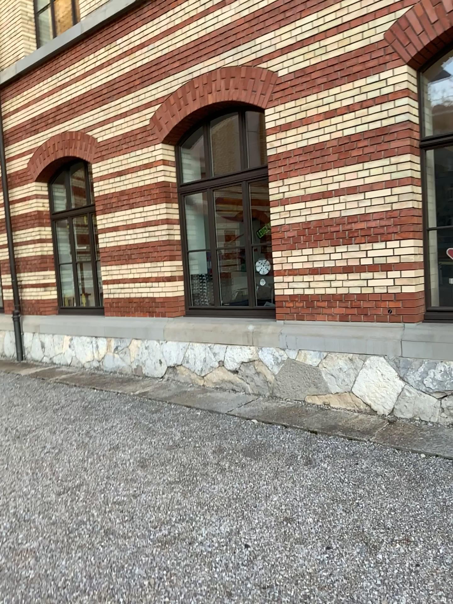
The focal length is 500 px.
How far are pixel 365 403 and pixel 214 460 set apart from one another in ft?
5.52

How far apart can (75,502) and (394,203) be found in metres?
3.71

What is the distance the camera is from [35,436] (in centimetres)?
497

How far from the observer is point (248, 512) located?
3.19 m

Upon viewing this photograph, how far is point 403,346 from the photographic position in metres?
4.66

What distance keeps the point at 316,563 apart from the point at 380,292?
281 cm

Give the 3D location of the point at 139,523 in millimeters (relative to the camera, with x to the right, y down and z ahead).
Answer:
(-545, 1442, 3166)

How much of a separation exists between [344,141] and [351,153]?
156 mm

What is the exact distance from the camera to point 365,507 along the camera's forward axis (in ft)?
10.3

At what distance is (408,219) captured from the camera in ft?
15.2

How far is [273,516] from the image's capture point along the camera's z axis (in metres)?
3.11

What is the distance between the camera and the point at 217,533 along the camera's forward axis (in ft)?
9.75

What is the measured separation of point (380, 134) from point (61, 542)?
13.9ft

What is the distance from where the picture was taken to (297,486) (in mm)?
3508

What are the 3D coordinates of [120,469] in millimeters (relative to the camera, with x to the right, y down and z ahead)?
(-850, 1406, 4051)

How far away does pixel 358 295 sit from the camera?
16.3ft

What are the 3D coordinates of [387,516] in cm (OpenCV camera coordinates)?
(97, 133, 301)
